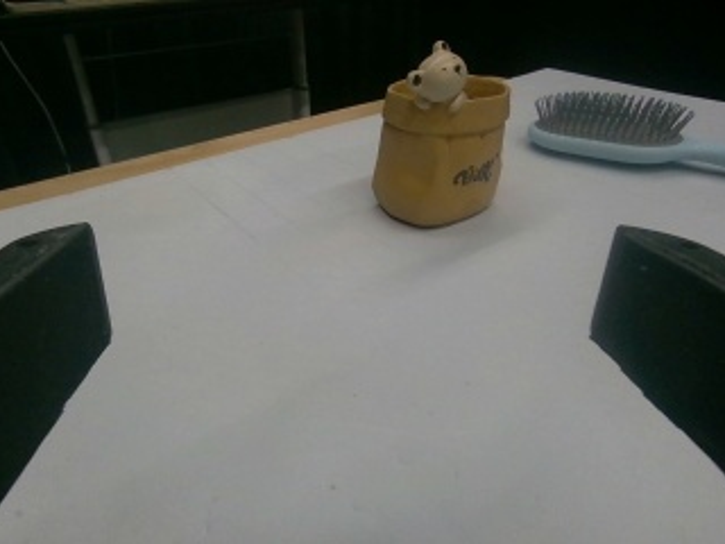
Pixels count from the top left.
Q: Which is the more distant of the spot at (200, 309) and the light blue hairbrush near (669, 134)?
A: the light blue hairbrush near (669, 134)
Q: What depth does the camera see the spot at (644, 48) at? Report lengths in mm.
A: around 1256 mm
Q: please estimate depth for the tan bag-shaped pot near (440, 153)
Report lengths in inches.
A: around 11.4 in
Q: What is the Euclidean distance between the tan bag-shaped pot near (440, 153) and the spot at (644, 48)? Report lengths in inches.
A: around 49.5 in
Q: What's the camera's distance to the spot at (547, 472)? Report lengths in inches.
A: around 6.8 in
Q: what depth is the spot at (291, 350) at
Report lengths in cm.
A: around 22.2 cm
